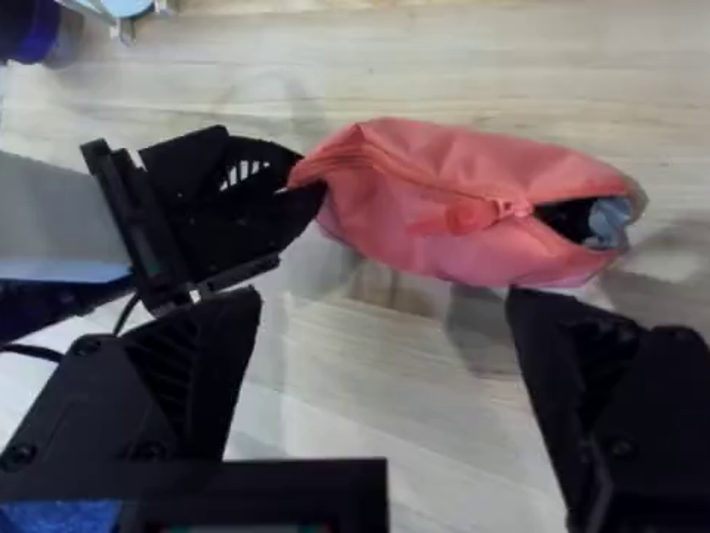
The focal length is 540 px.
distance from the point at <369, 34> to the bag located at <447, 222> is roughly 205 mm
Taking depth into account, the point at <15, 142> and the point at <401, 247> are 573 mm apart.
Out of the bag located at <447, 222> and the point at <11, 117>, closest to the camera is the bag located at <447, 222>.
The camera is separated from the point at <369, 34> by 423 mm.
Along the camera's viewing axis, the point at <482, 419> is 368 mm out.
